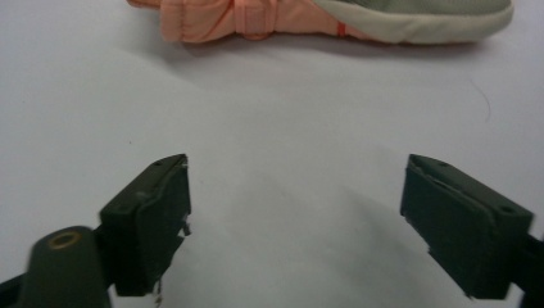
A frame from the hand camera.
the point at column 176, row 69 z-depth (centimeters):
17.2
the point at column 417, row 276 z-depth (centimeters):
11.5
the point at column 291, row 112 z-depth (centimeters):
15.5
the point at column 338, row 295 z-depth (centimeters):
11.3
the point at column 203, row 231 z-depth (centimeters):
12.6
